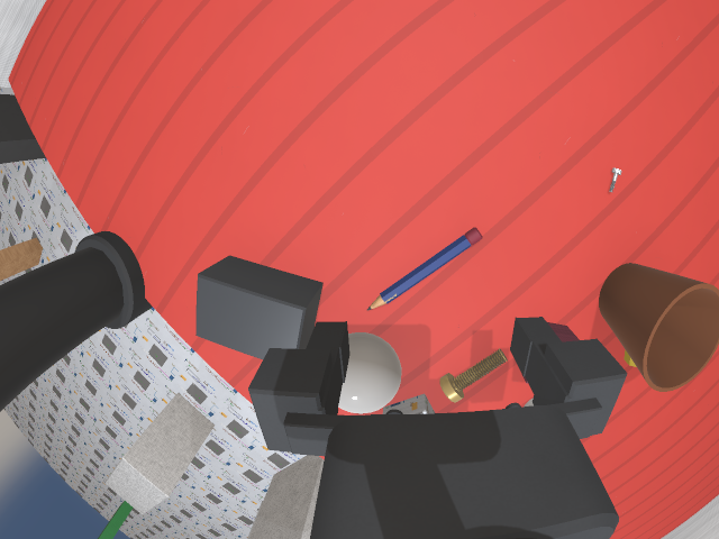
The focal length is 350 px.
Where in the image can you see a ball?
(370,374)

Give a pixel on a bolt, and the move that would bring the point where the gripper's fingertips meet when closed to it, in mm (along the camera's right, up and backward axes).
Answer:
(470, 376), offset (48, -49, -89)

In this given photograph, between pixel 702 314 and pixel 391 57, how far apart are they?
0.901 ft

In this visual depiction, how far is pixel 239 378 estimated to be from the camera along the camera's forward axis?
0.936ft

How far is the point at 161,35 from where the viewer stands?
20.6 centimetres

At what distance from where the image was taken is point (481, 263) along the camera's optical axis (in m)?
0.23

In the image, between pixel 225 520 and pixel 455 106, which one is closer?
pixel 455 106

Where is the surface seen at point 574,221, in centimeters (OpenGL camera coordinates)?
(14.9, 3.4, -20.9)

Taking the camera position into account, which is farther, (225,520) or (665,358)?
(225,520)

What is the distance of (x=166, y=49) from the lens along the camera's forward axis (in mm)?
209

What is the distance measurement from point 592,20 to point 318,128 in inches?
8.44

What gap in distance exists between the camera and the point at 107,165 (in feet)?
0.80

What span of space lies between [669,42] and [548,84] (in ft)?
0.43

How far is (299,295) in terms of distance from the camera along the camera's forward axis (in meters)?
0.22

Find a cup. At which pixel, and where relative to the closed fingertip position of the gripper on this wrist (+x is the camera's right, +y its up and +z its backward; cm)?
(679, 334), offset (19.7, -1.8, -2.4)

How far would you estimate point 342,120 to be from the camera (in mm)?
212

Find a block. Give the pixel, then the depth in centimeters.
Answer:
(255, 307), 20.6 centimeters

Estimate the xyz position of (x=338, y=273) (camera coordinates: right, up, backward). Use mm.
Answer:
(-15, -3, -243)

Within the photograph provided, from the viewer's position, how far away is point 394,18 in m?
0.19

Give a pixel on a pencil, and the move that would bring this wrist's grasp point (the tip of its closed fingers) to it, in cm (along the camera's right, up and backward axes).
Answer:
(427, 267), offset (1.2, 3.1, -7.6)

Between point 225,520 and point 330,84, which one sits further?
point 225,520

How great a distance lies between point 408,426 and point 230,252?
20.7 centimetres
